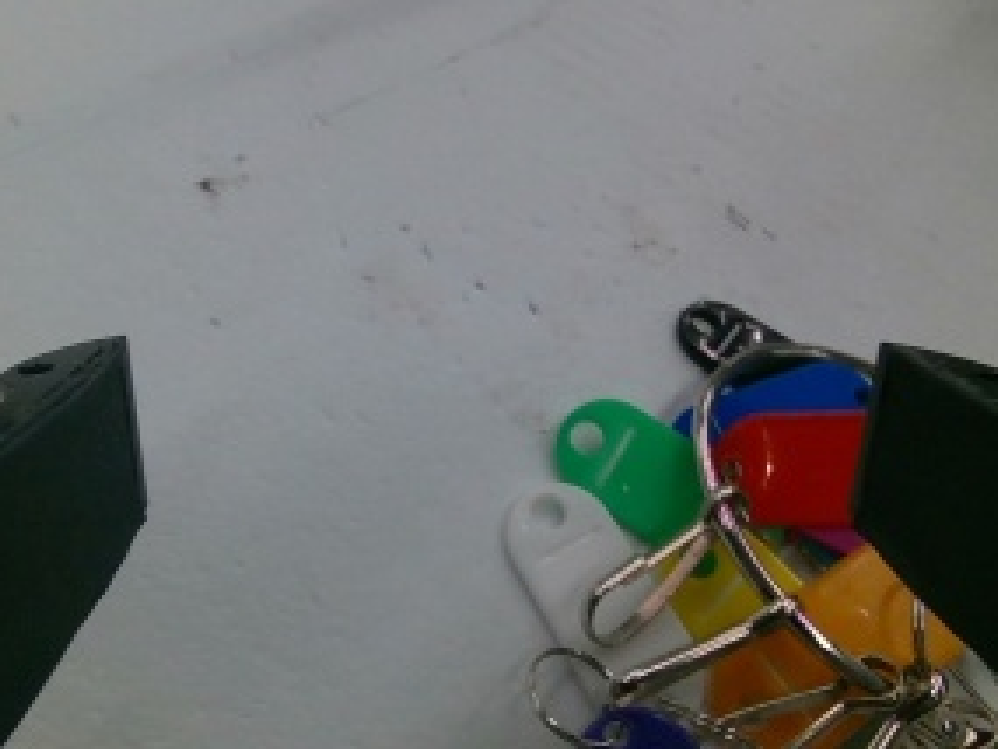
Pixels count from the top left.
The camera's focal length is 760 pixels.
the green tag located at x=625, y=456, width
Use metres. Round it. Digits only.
0.02

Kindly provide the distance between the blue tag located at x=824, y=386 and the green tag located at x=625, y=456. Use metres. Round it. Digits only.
0.05

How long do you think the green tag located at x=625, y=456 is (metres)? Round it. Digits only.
0.03

